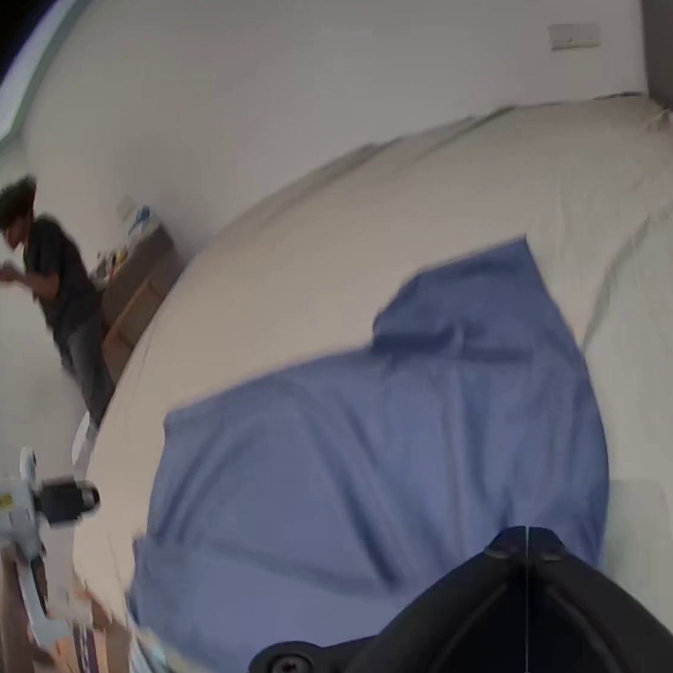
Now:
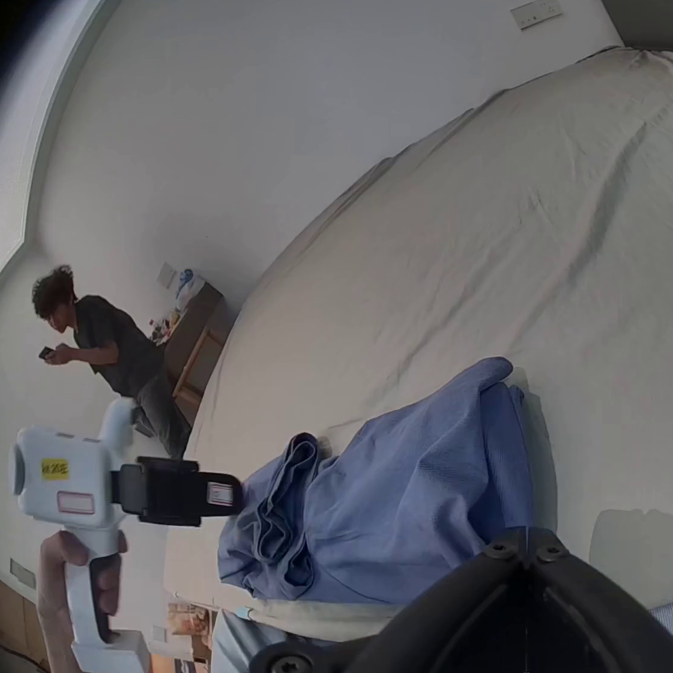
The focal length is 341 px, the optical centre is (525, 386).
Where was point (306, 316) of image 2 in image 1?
[241, 325]
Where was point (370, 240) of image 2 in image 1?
[323, 254]
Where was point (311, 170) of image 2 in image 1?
[294, 136]
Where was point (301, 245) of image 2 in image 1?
[261, 217]
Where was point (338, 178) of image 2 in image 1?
[319, 152]
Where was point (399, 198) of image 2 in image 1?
[367, 209]
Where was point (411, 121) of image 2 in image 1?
[409, 113]
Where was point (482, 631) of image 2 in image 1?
on the gripper
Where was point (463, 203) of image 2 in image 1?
[428, 253]
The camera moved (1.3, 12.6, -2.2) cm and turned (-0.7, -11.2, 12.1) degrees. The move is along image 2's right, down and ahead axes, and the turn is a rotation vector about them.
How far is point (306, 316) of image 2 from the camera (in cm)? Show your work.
In image 1: (241, 325)
Lens distortion: too large to triangulate
Depth by eye ~ 60.4 cm
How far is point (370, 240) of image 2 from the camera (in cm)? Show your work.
In image 1: (323, 254)
Lens distortion: too large to triangulate
Depth by eye ~ 63.5 cm
